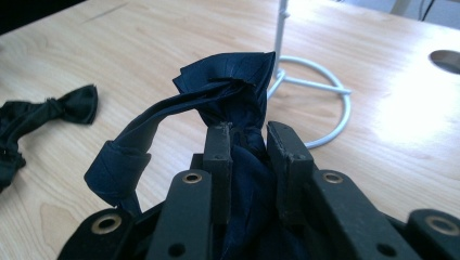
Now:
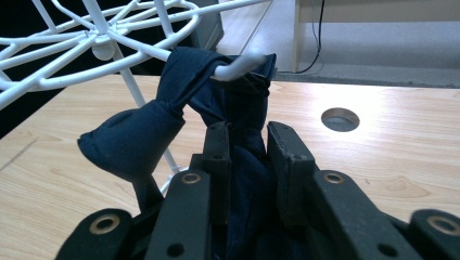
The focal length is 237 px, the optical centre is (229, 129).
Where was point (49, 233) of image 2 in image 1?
[128, 72]
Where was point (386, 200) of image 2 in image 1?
out of view
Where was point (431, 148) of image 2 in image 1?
out of view
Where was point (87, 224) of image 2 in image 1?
on the gripper
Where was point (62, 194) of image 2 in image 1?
[143, 48]
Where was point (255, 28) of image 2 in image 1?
out of view
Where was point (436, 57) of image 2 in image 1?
out of view
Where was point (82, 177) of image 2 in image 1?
[163, 40]
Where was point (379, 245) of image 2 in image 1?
on the gripper
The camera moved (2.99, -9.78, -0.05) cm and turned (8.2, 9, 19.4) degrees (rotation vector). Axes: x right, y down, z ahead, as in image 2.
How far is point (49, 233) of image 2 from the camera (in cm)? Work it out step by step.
Same point in image 1: (128, 72)
Lens distortion: small
With the camera's turn undone = (128, 72) rotated by (-8.2, -9, -19.4) degrees = (74, 149)
Shift in y = 149 - 233 = -84 px
Pixels from centre = 149 - 129 = 20 px
Depth = (focal length * move down - pixels from centre * move ahead) / shift = (237 * (-9.78) - 20 * (-0.05)) / (-84) = (-2317.86 - (-1)) / (-84) = -2316.86 / (-84) = 27.6 cm
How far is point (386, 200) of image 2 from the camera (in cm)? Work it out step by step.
Same point in image 1: out of view, so can't triangulate
Estimated depth ~ 23.8 cm
